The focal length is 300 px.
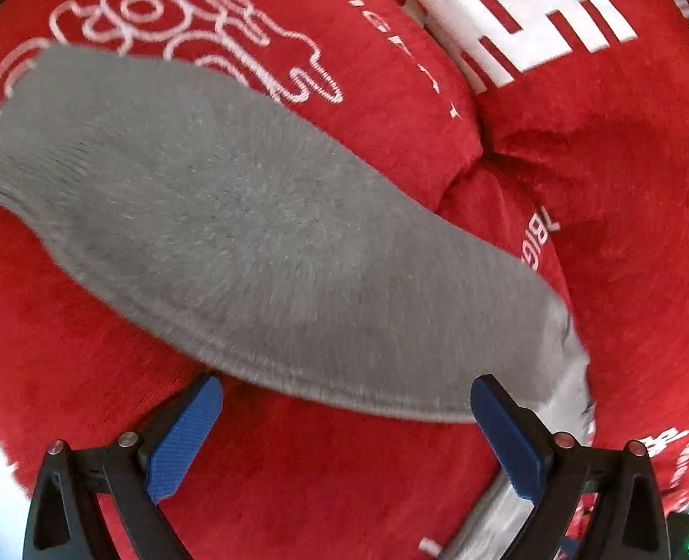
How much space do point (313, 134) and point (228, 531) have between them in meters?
0.23

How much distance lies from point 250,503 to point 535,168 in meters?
0.40

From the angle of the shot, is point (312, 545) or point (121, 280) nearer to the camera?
point (121, 280)

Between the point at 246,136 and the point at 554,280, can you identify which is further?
the point at 554,280

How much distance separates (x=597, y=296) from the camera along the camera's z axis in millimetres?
295

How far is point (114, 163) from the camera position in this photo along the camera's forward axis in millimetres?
98

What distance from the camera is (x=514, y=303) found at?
0.25 meters

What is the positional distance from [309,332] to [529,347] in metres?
0.22

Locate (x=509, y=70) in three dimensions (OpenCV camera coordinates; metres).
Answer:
(0.182, -0.234, 0.233)

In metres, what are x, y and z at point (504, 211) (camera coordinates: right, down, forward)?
(0.200, -0.087, 0.330)

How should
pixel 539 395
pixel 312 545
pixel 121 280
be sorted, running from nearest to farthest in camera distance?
pixel 121 280 < pixel 312 545 < pixel 539 395

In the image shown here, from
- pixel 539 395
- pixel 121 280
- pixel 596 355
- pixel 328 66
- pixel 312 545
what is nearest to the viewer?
pixel 121 280

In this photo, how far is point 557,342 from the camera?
28.6 centimetres

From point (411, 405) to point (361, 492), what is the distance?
0.202 ft

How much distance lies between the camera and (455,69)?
0.27 m

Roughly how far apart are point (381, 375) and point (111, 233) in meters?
0.15

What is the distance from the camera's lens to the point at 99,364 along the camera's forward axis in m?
0.09

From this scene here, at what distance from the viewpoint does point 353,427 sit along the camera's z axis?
6.00 inches

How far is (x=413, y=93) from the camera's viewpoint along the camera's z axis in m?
0.24

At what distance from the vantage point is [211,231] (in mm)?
124

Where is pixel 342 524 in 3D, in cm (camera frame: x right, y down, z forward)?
(-0.1, 14.2, 13.2)

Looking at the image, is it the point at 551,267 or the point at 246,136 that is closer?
the point at 246,136

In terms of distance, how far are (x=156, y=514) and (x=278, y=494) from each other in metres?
0.10
